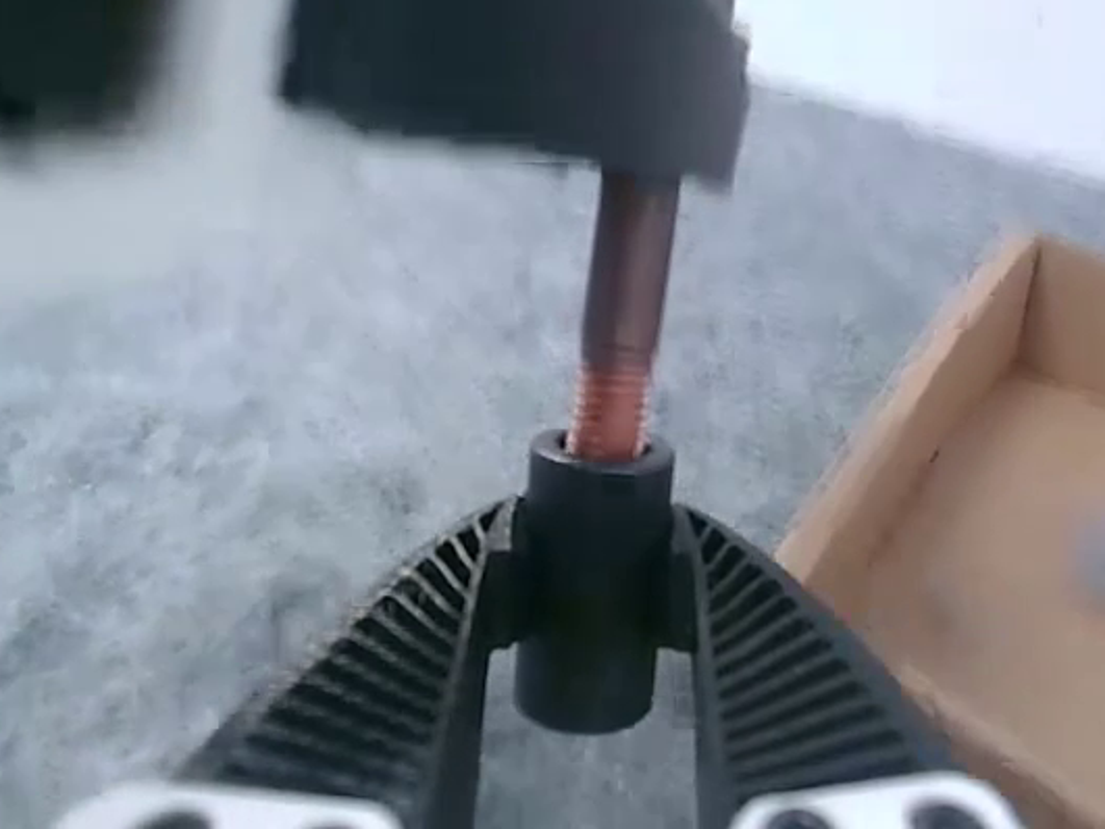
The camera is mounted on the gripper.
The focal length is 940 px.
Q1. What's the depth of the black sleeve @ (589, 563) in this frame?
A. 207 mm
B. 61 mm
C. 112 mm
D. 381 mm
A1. C

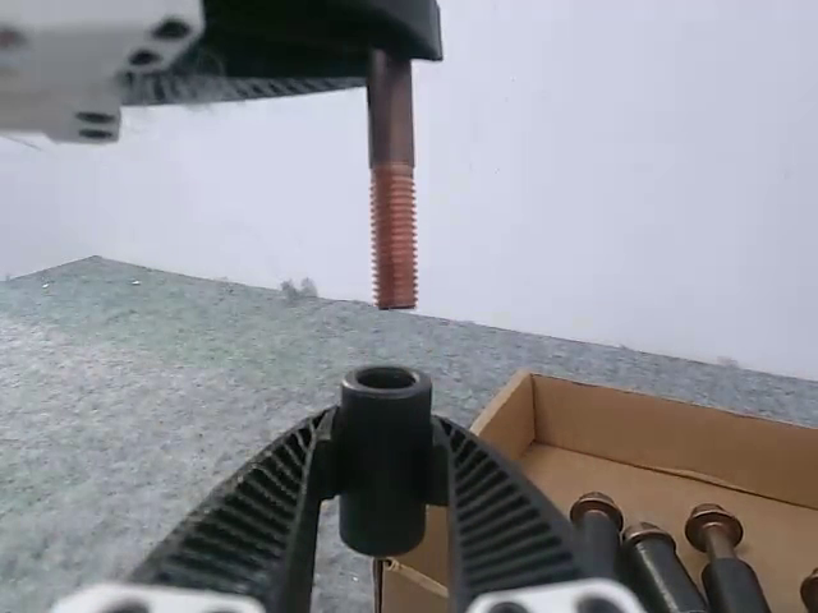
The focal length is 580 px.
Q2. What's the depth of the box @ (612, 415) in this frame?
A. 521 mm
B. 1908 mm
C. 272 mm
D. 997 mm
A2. C

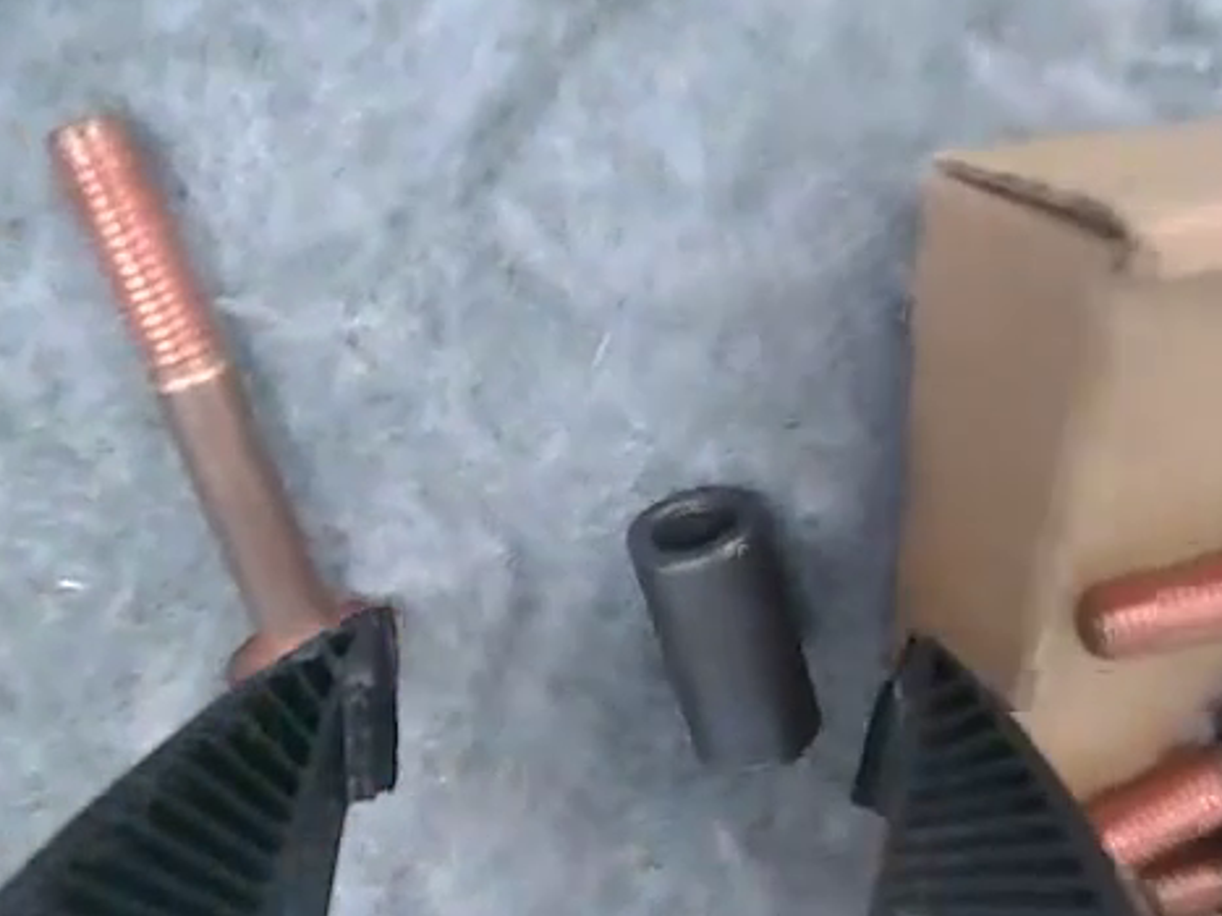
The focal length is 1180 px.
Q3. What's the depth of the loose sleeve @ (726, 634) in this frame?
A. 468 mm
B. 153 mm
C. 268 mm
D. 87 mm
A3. B

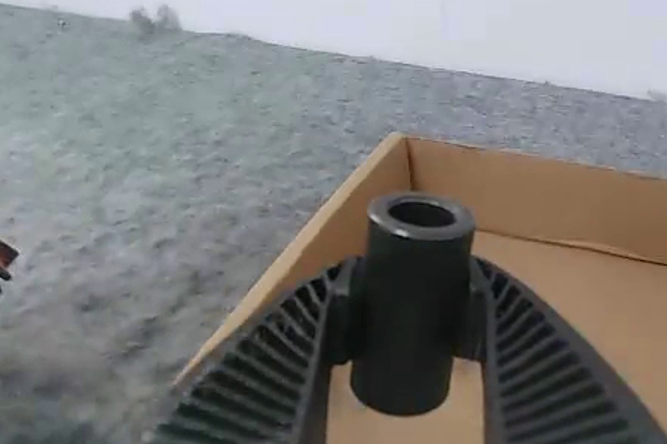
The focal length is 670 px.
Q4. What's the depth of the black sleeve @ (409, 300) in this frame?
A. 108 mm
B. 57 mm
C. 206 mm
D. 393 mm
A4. A

